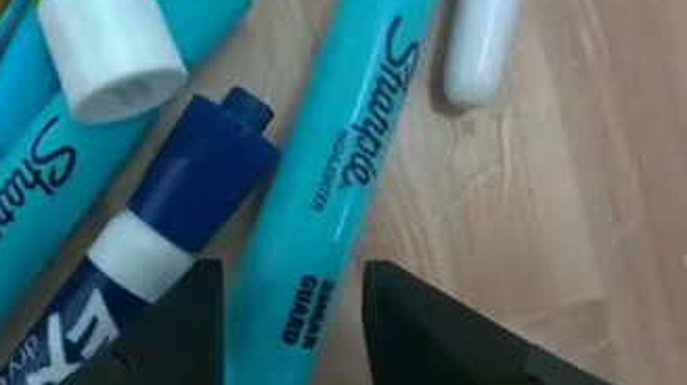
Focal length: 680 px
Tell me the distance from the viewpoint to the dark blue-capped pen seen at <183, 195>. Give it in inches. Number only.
4.4
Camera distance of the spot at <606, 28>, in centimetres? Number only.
13.9
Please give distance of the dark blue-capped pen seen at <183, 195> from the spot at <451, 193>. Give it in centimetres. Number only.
5.1
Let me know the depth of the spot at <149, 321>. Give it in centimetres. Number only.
8.0
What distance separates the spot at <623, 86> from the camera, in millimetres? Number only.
139
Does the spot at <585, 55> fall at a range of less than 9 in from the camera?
Yes
